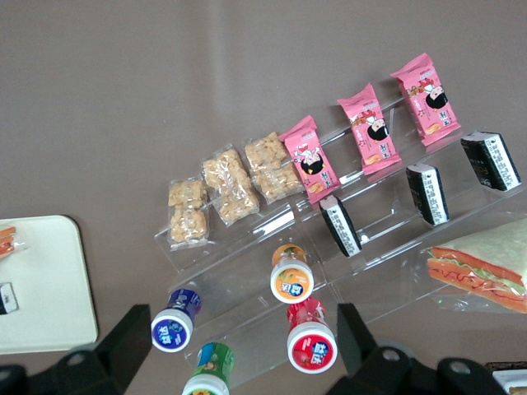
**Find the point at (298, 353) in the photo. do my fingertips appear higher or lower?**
Higher

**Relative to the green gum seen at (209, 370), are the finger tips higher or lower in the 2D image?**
Higher

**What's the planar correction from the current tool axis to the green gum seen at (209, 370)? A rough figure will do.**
6 centimetres left / 18 centimetres down

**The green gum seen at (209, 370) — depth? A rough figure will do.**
Around 38 centimetres

